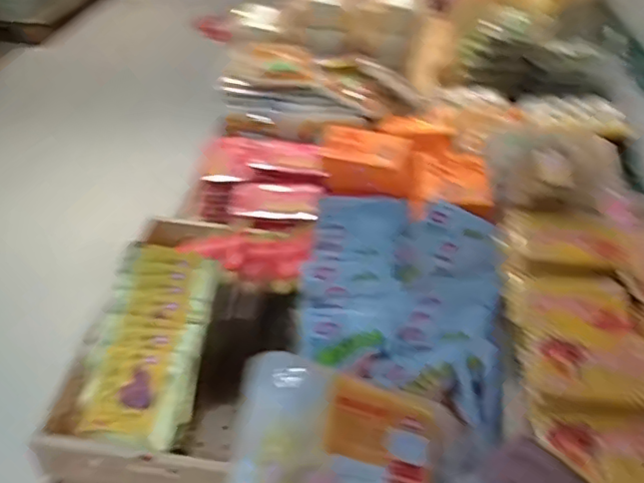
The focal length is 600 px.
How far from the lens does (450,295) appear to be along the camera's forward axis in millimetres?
1082

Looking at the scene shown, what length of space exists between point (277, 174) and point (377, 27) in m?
0.571

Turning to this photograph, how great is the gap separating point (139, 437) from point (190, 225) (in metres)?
0.504

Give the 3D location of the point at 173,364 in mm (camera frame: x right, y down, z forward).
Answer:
(-261, 216, 1049)

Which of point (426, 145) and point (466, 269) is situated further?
point (426, 145)

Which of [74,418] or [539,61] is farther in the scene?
[539,61]

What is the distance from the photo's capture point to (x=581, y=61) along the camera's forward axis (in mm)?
1703

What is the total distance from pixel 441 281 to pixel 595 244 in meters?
0.291

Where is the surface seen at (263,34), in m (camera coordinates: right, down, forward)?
(-0.171, -0.600, 1.740)

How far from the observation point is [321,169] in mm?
1451

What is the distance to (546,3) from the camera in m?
1.716

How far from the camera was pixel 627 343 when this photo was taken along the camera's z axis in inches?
38.74

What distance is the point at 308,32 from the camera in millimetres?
1693

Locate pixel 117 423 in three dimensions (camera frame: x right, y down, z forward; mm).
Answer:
(-345, 307, 1005)

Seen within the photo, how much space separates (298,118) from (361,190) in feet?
0.987

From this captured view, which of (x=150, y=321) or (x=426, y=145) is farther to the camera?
(x=426, y=145)

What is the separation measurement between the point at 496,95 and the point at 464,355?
0.958 meters

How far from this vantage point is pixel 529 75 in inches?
67.12

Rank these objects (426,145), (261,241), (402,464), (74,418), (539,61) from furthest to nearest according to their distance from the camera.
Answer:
(539,61) > (426,145) > (261,241) > (74,418) > (402,464)

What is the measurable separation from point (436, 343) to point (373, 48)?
1069 mm

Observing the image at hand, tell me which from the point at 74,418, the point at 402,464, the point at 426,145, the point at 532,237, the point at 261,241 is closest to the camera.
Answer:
the point at 402,464

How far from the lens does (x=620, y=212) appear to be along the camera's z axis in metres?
1.212

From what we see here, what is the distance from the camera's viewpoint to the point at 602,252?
3.611 feet
